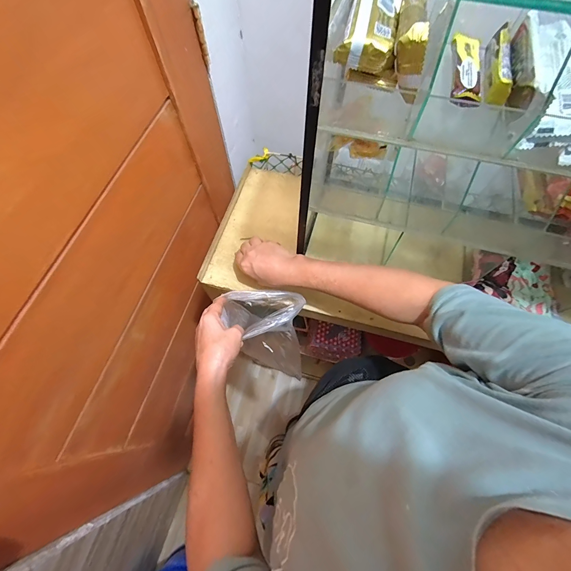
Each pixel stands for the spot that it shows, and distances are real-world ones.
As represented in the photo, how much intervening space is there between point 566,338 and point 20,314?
1.894 feet

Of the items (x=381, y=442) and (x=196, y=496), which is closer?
(x=381, y=442)

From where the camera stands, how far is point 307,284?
44.2cm

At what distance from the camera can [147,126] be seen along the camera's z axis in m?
0.492

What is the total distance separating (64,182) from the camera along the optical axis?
37.6cm

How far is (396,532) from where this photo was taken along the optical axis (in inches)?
7.72

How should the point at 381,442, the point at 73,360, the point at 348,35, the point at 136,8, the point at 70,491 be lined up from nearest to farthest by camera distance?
the point at 381,442, the point at 348,35, the point at 136,8, the point at 73,360, the point at 70,491

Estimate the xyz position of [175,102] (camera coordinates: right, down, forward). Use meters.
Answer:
(-0.202, -0.336, 0.534)

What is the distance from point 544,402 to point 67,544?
0.766 m

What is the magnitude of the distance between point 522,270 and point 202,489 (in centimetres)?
59.9

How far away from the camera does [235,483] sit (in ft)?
1.079

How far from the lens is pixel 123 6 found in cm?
38.9

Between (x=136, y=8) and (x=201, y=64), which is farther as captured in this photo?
(x=201, y=64)

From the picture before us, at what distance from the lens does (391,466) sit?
23.8 centimetres

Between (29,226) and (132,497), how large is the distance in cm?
78.8

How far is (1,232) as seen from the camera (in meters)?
0.324

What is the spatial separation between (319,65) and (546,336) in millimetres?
293

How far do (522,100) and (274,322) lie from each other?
386 millimetres

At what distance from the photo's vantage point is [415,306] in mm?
377

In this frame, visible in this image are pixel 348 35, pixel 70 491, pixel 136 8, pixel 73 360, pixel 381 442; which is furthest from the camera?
pixel 70 491

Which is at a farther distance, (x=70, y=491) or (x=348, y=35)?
(x=70, y=491)

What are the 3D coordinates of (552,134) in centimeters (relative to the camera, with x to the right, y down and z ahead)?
(25.3, -14.3, 27.6)

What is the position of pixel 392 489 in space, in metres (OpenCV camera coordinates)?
(0.082, 0.156, 0.221)
